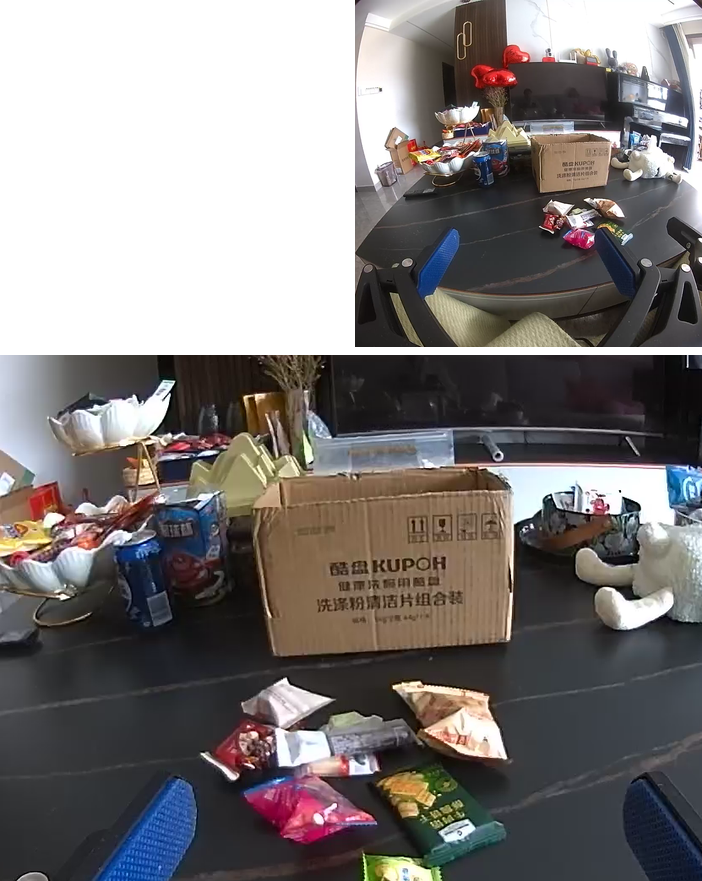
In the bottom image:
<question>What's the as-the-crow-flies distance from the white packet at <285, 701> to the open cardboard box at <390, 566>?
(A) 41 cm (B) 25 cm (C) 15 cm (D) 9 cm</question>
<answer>C</answer>
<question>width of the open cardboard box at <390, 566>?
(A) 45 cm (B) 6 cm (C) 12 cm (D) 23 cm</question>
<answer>D</answer>
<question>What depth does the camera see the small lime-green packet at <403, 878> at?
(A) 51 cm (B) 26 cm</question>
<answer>B</answer>
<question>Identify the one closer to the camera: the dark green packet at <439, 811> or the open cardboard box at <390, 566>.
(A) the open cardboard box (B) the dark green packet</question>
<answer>B</answer>
